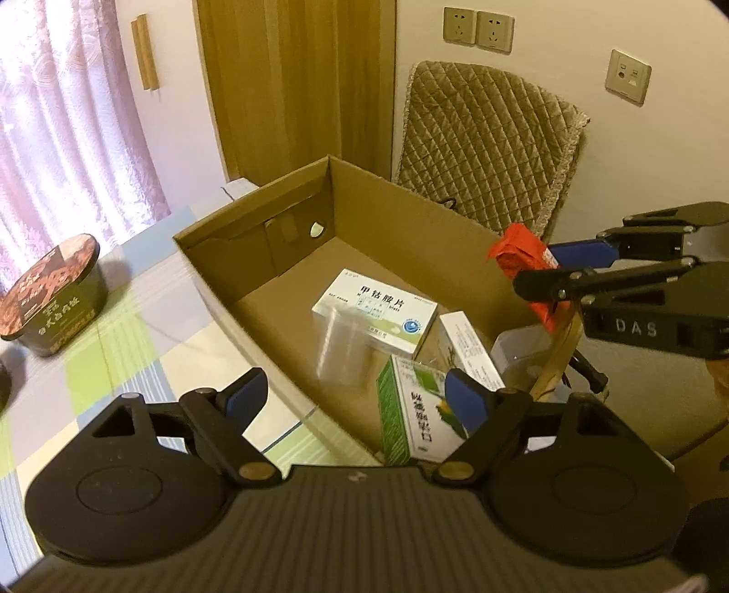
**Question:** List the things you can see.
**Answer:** An open cardboard box, small cartons, a translucent container, a round tin, a checked table covering, black grippers, a red item, a quilted chair, wall sockets, a wooden panel and a curtain.

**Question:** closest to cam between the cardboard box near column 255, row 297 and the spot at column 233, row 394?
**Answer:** spot at column 233, row 394

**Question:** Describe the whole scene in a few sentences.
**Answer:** An open brown cardboard box holding several small cartons and a translucent container sits at the edge of a table with a pastel checked covering. A black robotic gripper reaches in from the right beside something red at the box's rim, and another black gripper shows at the bottom of the view. Behind are a quilted chair back, a wooden panel, wall sockets and a pale patterned curtain.

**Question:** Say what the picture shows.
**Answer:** The picture shows black robotic grippers around an open cardboard box with small medicine-style cartons inside, on a table in a room.

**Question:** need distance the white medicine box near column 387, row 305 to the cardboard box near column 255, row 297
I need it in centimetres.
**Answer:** 16.8

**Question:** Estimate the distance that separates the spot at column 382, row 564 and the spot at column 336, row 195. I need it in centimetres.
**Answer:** 41.8

